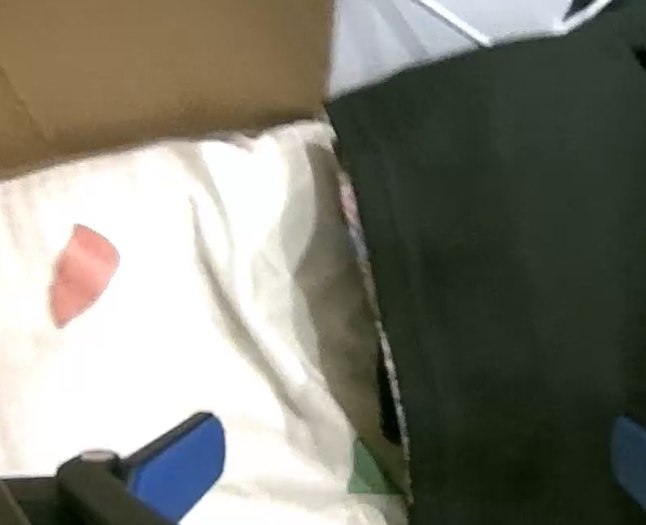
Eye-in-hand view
Prompt: Measure the cardboard box at pixel (41, 28) to the patterned bedsheet at pixel (17, 273), straight line. I need it in centimeters. Round it. Digits only.
Response: 18

Prompt: Compute the depth of the surface at (294, 427) in camera coordinates. I need it in centimeters. Round it. Digits only.
Response: 36

Prompt: Range to the surface at (632, 92) in centimeters? Round it. Digits only.
Response: 40

Prompt: What's the distance to the surface at (458, 110) from the camera position in centimeters? Round it. Digits only.
Response: 38

Prompt: From this vantage point, how far off is the cardboard box at pixel (41, 28) in centimeters? Round it. Digits only.
Response: 38

Prompt: Which is the more faraway one, the surface at (161, 190) or the surface at (606, 387)?
Response: surface at (161, 190)

